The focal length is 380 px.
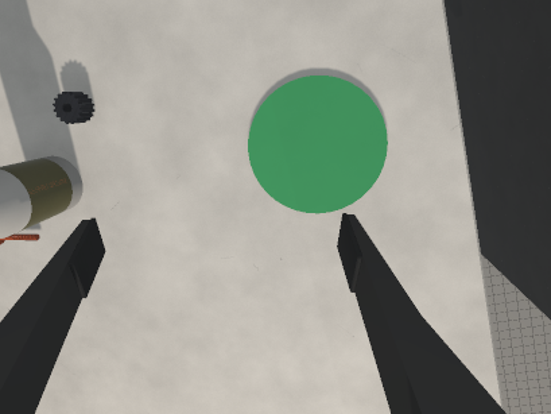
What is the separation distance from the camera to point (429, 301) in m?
0.318

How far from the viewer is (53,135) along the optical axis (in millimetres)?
313

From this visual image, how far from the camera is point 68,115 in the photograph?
0.288 m

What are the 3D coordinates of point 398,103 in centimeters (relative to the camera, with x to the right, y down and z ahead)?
(8.7, -7.4, 28.0)

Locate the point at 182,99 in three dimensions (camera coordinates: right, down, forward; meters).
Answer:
(-0.073, -0.084, 0.294)

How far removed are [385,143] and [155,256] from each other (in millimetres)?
212

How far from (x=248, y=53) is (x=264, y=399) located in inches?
11.97

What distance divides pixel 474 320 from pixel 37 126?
1.291ft

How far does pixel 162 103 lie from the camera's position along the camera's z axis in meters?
0.296

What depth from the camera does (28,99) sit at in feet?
1.006

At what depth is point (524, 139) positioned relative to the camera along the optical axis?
0.585 metres

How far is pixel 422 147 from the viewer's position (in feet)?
0.939

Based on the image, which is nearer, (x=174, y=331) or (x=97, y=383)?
(x=174, y=331)

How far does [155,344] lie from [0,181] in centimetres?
19.8

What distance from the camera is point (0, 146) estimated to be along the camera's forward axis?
0.321 meters
